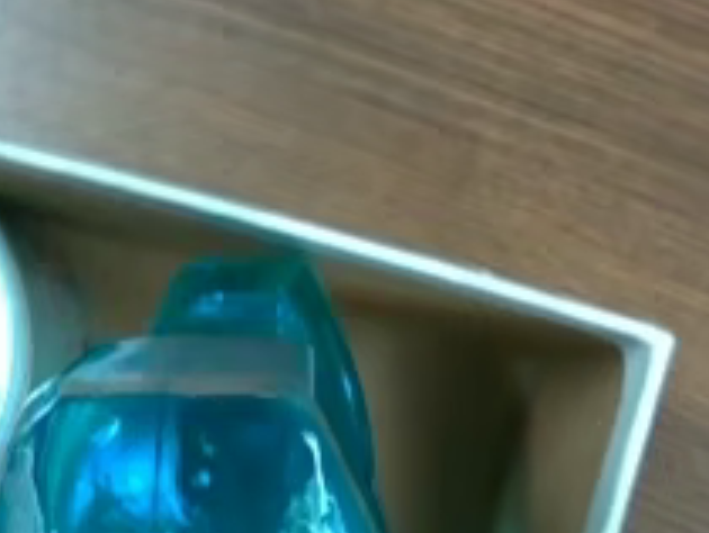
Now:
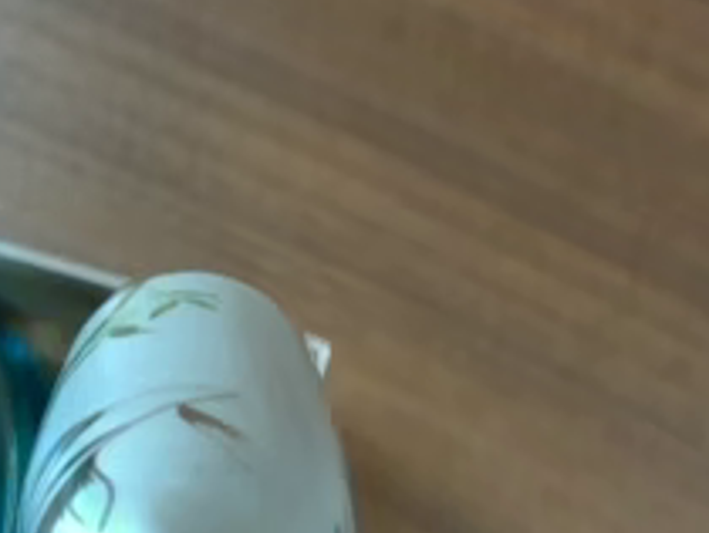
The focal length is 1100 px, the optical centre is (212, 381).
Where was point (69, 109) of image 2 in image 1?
out of view
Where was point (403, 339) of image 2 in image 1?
[675, 212]
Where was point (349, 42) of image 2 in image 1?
out of view
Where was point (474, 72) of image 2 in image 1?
out of view
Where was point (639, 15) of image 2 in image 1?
out of view
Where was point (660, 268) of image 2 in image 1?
out of view
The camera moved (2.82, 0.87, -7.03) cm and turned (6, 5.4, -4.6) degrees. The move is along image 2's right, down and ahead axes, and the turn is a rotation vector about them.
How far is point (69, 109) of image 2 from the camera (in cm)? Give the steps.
Same point in image 1: out of view, so can't triangulate
Estimated depth ≈ 35.6 cm
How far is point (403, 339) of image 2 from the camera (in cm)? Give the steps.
Same point in image 1: (675, 212)
Lens distortion: small
Corrected for the turn = (675, 212) rotated by (-6, -5.4, 4.6) degrees = (561, 364)
Shift in x = 561 - 403 = 158 px
Pixels from centre = 561 - 212 = 349 px
Depth = (focal length * move right - pixels from centre * move ahead) / shift = (1100 * 2.82 - 349 * (-7.03)) / 158 = (3102 - (-2453.47)) / 158 = 5555.47 / 158 = 35.2 cm
